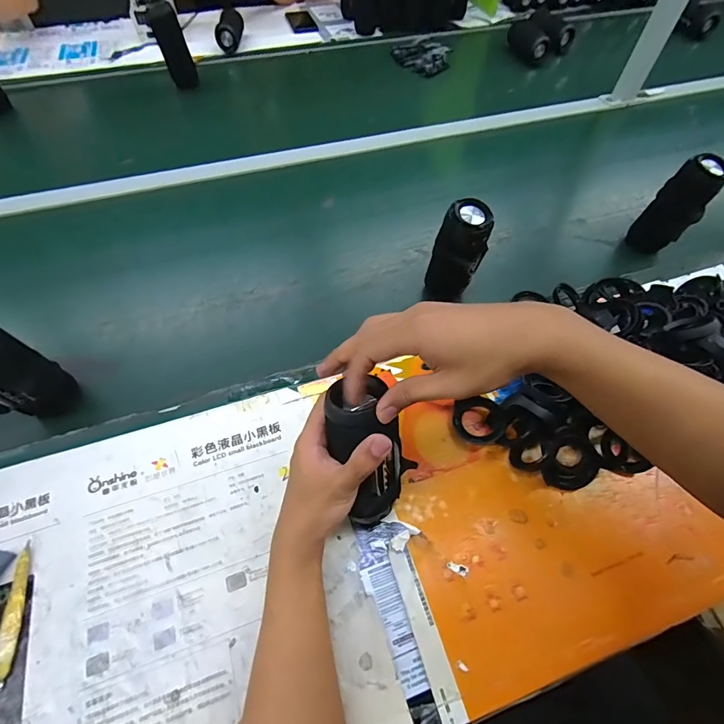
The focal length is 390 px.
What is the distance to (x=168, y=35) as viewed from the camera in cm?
92.3

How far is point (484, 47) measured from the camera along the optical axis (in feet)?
4.019

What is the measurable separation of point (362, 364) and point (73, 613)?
0.382 metres

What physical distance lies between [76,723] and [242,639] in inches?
5.81

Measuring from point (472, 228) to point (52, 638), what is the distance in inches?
24.84

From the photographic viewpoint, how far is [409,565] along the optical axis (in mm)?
400

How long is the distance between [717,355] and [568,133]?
758 mm

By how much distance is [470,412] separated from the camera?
0.497 metres

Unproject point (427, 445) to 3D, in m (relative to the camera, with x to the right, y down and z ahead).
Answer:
(0.080, 0.103, 0.472)

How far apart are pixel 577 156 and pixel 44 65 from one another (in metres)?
1.452

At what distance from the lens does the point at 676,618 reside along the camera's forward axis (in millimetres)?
388

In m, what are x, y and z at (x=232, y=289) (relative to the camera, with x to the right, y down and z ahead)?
(-0.210, -0.118, 0.625)

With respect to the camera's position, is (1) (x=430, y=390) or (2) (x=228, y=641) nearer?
(1) (x=430, y=390)

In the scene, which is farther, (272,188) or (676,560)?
(272,188)

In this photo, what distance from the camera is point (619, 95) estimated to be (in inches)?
38.74

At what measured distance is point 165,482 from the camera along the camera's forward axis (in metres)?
0.447

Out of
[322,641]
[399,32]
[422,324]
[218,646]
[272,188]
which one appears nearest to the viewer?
[422,324]

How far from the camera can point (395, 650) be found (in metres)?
0.367

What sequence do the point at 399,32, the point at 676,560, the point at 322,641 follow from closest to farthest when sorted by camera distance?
the point at 322,641 < the point at 676,560 < the point at 399,32

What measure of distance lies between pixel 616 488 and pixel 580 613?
0.465ft

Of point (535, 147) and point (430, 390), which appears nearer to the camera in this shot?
point (430, 390)

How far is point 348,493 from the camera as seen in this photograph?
13.11 inches

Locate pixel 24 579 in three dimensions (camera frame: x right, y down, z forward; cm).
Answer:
(-34.1, 22.0, 39.0)
